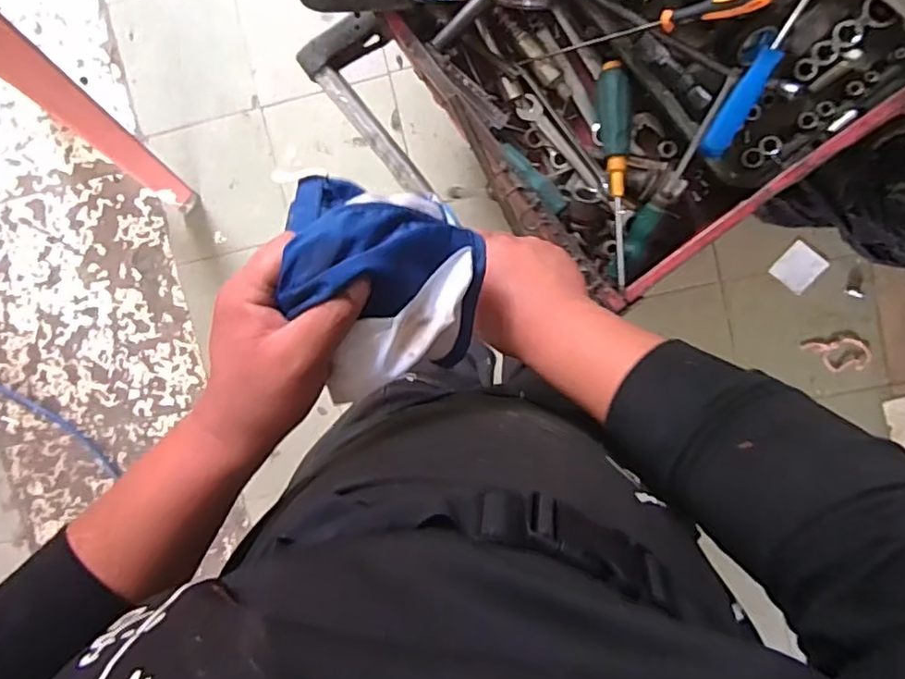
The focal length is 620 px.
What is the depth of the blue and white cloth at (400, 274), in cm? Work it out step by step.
Opposite edges: (347, 181), (347, 405)
True span ≈ 15.3 cm
Apparent span = 405 - 181 = 224 px
Distance from the camera = focal length × true span / apparent span = 620 × 15.3 / 224 = 42.3 cm
